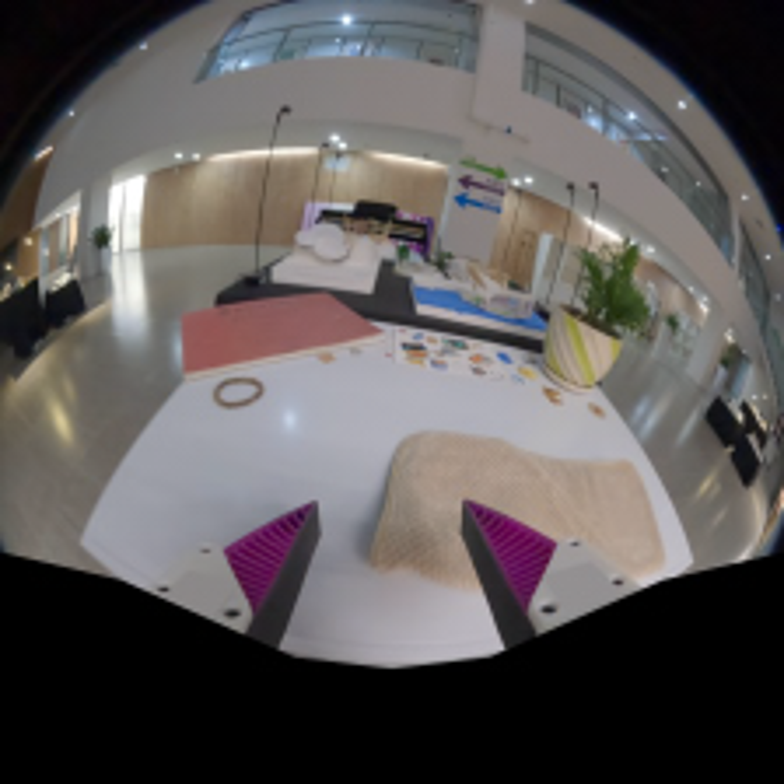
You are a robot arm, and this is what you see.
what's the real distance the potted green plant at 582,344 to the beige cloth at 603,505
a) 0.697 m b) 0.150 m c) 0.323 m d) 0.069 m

c) 0.323 m

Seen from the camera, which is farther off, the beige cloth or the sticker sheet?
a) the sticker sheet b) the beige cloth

a) the sticker sheet

